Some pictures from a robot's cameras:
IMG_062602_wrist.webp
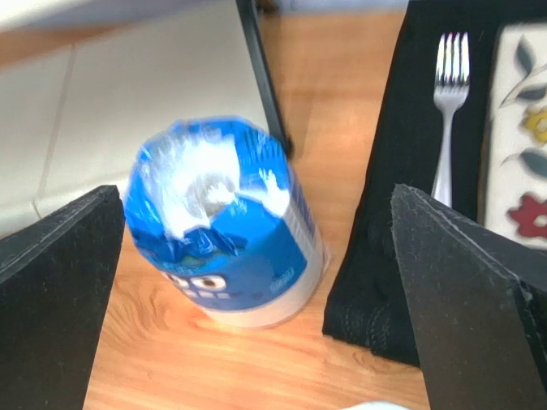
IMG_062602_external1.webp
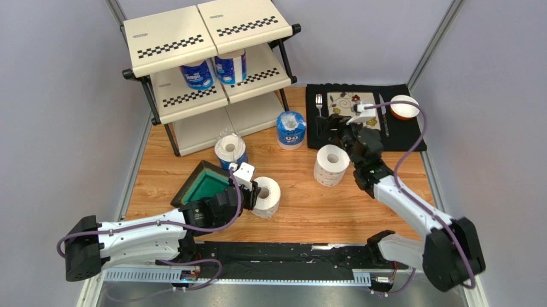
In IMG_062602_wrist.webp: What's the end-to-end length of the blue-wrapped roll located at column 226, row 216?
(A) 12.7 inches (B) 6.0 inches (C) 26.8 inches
(B)
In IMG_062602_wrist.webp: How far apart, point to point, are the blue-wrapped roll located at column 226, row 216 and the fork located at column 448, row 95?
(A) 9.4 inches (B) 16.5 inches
(A)
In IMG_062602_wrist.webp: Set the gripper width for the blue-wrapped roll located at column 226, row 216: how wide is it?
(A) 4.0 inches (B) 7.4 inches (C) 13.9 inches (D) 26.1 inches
(A)
